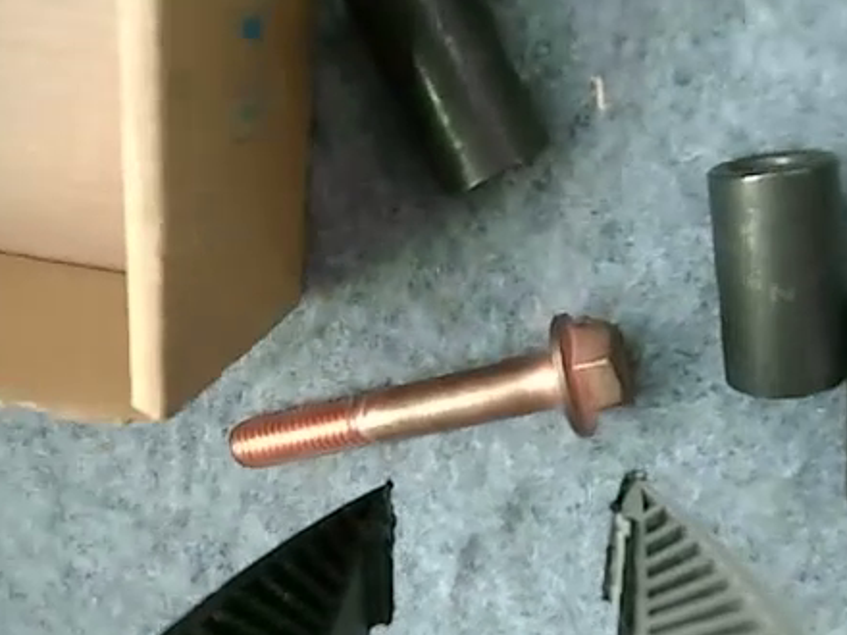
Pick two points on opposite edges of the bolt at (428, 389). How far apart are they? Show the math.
Actual size ~ 6.2 cm
Edges: (302, 402), (633, 368)
Size in pixels = sqrt((633 - 302)**2 + (402 - 368)**2) = 333 px
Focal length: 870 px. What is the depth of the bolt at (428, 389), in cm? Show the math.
Distance = focal length * actual size / size in pixels = 870 * 6.2 / 333 = 16.2 cm
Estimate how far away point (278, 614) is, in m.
0.102
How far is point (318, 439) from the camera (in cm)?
16.0
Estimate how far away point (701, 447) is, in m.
0.152
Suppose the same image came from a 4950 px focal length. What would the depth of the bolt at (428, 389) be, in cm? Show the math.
Distance = focal length * actual size / size in pixels = 4950 * 6.2 / 333 = 92.2 cm
